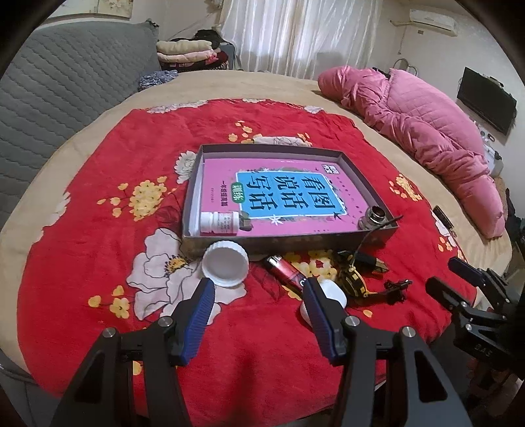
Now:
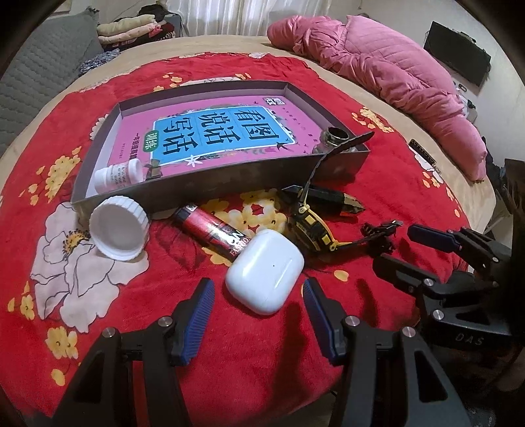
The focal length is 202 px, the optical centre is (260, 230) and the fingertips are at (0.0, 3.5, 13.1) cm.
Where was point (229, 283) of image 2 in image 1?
[302, 311]
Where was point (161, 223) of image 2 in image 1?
[254, 264]
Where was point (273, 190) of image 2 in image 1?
[330, 250]
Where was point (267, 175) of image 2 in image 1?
[327, 240]
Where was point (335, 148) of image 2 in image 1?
[376, 228]
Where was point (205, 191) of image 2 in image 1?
[285, 246]
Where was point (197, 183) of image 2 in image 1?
[280, 240]
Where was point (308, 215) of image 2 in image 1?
[354, 273]
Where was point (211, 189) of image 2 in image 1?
[289, 245]
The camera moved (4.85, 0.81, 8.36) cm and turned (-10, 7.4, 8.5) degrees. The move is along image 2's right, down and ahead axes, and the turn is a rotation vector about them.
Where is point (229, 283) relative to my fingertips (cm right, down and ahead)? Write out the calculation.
Match in image 1: (302, 311)
Lens distortion: too large to triangulate
Estimated depth ≈ 12.3 cm
Right of the camera ≈ -1.9 cm
Down from the camera ≈ 3.4 cm
Offset = (right, down, depth) - fingertips = (-1.9, 3.4, 12.3) - (0.0, 3.5, 13.1) = (-1.9, -0.1, -0.8) cm
Between the fingers? yes
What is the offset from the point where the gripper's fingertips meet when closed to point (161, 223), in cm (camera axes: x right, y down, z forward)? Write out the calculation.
Match in image 1: (254, 264)
Lens distortion: too large to triangulate
Estimated depth ≈ 15.5 cm
Right of the camera ≈ -8.3 cm
Down from the camera ≈ -0.6 cm
Offset = (right, down, depth) - fingertips = (-8.3, -0.6, 15.5) - (0.0, 3.5, 13.1) = (-8.3, -4.1, 2.4) cm
Between the fingers? no
